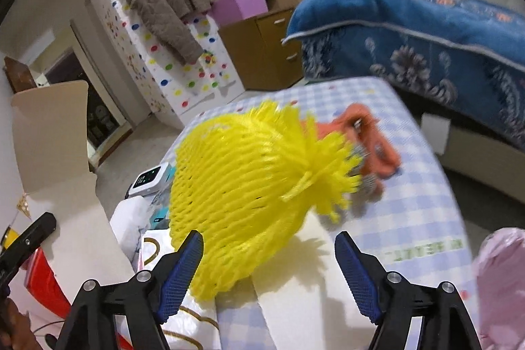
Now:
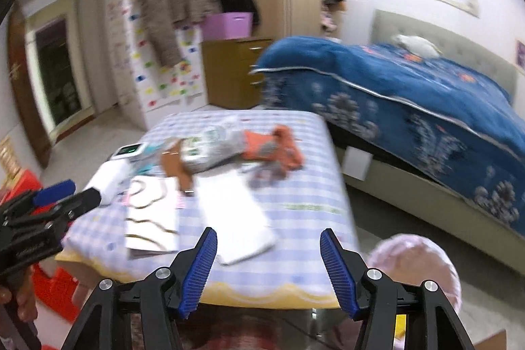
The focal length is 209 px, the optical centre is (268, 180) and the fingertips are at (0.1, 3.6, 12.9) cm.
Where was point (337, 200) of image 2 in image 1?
[455, 221]
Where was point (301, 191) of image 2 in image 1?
[408, 220]
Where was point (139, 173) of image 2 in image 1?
[153, 223]
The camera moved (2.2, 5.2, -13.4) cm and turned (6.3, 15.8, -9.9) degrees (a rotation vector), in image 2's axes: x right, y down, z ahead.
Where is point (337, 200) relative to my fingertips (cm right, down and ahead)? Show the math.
Same point in image 1: (455, 221)
Lens distortion: too large to triangulate
Estimated depth ≈ 30.3 cm
Right of the camera ≈ 10.4 cm
Down from the camera ≈ 3.0 cm
From the fingertips = (right, down, depth) - fingertips = (10.4, 3.0, 30.3) - (0.1, 3.6, 12.9) = (10.3, -0.6, 17.4) cm
Between the fingers? no
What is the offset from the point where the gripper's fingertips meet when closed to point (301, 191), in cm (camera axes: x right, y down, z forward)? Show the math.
Same point in image 1: (408, 220)
Lens distortion: too large to triangulate
Estimated depth ≈ 30.5 cm
Right of the camera = (x - centre x) * depth / focal length = (301 - 268) * 30.5 / 209 = 4.8 cm
Down from the camera = (y - centre y) * depth / focal length = (191 - 180) * 30.5 / 209 = 1.6 cm
From the fingertips = (right, down, depth) - fingertips = (4.8, 1.6, 30.5) - (0.1, 3.6, 12.9) = (4.7, -2.0, 17.6) cm
Between the fingers? no
